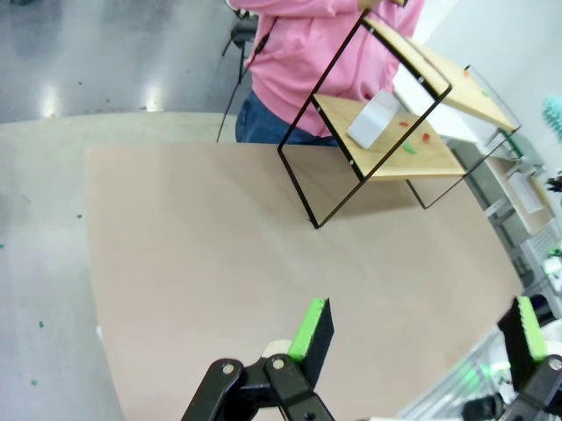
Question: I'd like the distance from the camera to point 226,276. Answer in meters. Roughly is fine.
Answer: 0.54 meters

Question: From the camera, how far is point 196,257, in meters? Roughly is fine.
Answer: 0.53 meters

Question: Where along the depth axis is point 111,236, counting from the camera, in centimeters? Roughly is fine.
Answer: 44 centimeters

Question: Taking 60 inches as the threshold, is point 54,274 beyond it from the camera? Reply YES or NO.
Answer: NO

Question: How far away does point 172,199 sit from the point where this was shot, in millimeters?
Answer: 557 millimeters

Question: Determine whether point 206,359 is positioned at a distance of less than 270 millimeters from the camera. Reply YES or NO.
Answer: NO

